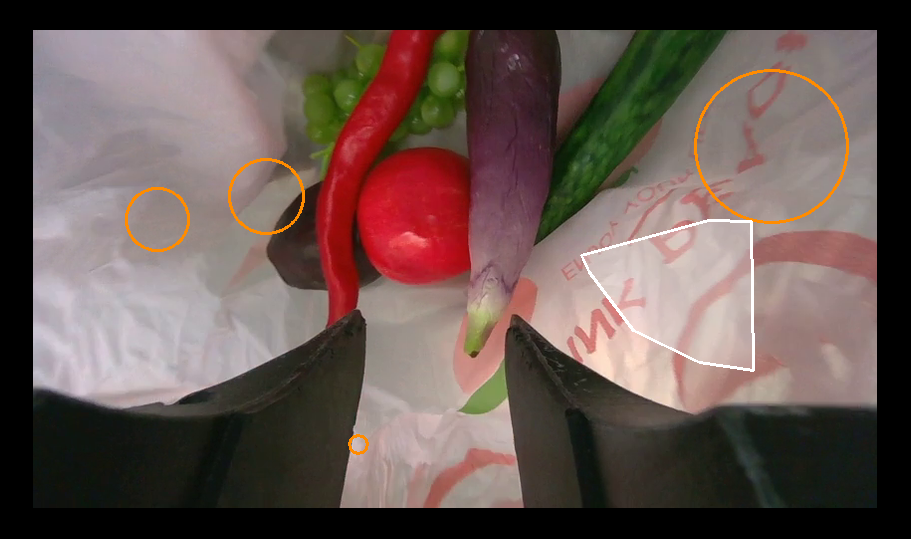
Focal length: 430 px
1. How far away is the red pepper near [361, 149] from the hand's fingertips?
About 0.123 m.
